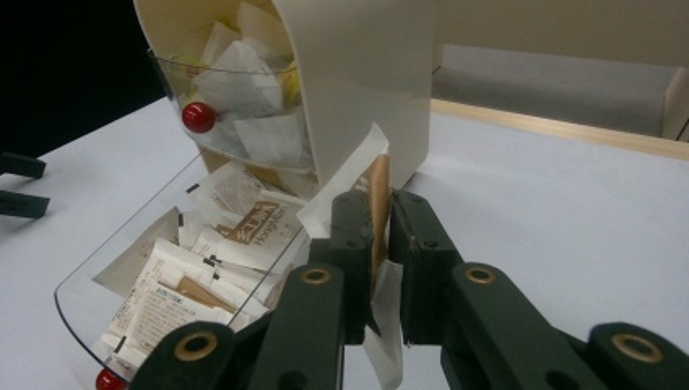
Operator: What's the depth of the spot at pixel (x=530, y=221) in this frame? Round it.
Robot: Approx. 29 centimeters
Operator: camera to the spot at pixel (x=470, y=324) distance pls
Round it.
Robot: Approx. 6 centimeters
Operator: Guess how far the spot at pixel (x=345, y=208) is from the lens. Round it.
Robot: Approx. 10 centimeters
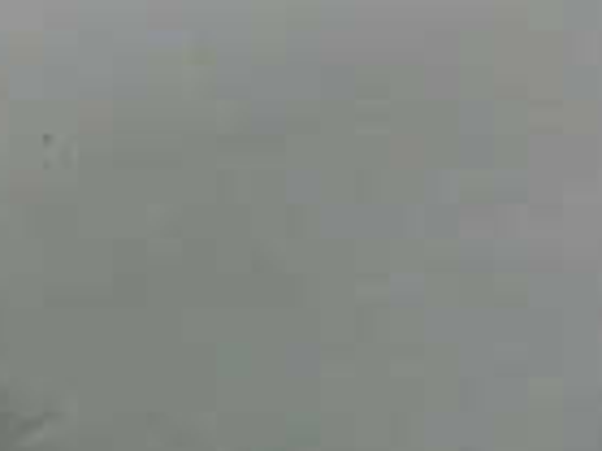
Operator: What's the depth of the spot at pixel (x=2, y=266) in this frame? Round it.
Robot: Approx. 13 centimeters
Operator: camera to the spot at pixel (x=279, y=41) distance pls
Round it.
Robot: Approx. 15 centimeters
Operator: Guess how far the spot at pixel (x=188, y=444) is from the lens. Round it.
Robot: Approx. 12 centimeters
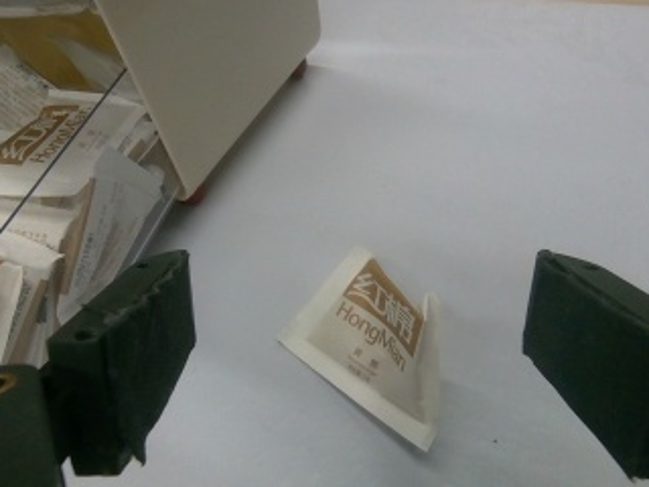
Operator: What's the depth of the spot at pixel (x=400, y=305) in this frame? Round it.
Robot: Approx. 14 centimeters
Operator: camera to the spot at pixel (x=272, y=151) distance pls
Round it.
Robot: Approx. 25 centimeters
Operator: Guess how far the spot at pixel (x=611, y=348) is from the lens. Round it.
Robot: Approx. 7 centimeters
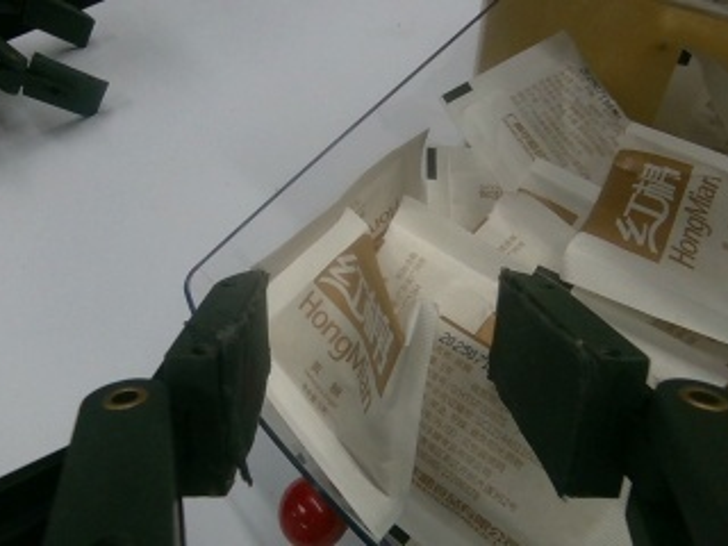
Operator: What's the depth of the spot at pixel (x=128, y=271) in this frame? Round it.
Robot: Approx. 21 centimeters
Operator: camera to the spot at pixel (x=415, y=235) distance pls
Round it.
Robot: Approx. 13 centimeters
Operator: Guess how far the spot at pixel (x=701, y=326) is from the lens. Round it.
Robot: Approx. 12 centimeters
